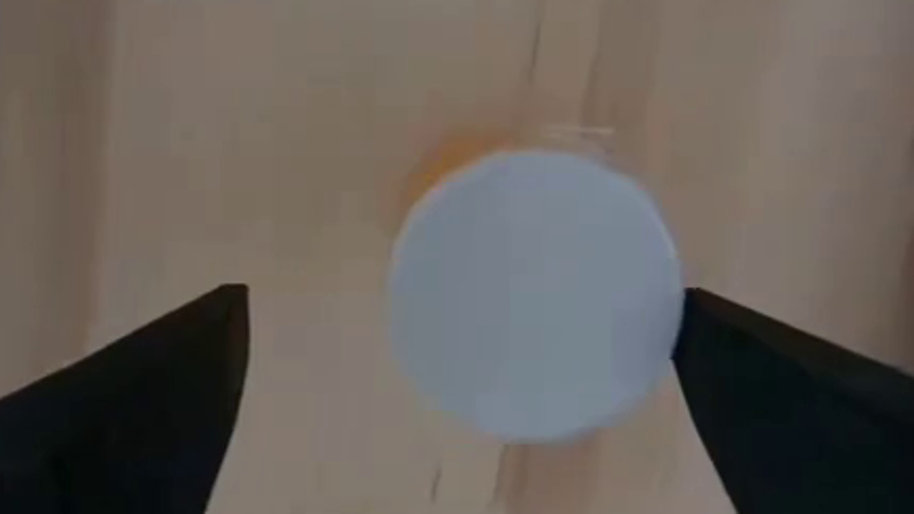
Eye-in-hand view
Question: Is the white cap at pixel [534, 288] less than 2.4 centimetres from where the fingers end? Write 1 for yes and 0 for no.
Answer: 1

